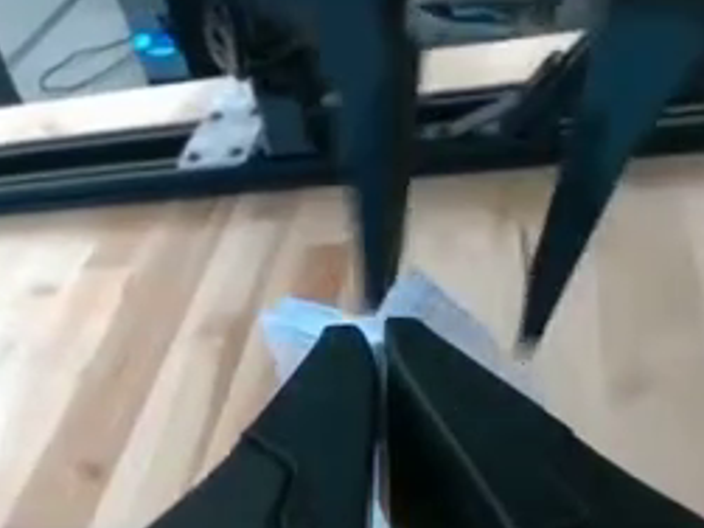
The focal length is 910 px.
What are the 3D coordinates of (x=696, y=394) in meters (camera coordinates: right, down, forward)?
(0.145, 0.054, 0.400)

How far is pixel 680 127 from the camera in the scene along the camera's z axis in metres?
0.536

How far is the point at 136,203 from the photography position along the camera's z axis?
0.632 metres

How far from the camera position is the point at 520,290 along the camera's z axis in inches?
18.74

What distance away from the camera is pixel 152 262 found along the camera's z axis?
0.569 meters

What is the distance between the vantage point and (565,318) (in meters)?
0.452

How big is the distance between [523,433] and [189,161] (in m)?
0.560

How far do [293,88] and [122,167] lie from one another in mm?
151

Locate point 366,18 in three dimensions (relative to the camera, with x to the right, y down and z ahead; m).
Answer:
(0.003, -0.055, 0.200)

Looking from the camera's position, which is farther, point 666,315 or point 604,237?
point 604,237

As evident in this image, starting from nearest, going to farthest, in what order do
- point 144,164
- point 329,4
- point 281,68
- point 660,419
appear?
1. point 329,4
2. point 660,419
3. point 281,68
4. point 144,164

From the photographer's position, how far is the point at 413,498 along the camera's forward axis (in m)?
0.087

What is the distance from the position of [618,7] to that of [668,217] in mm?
335

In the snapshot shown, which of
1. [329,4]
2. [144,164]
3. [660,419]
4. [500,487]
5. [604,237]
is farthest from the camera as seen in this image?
[144,164]

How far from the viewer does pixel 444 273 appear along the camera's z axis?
0.499 meters

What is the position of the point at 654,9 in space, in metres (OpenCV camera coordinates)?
(0.060, -0.051, 0.182)

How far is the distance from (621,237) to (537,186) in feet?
0.233

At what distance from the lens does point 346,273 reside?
51.7 centimetres

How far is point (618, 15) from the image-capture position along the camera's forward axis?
0.184 m

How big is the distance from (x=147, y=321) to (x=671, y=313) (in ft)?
0.917

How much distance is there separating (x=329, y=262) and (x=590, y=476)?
0.462 meters

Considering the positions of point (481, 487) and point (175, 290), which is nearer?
point (481, 487)
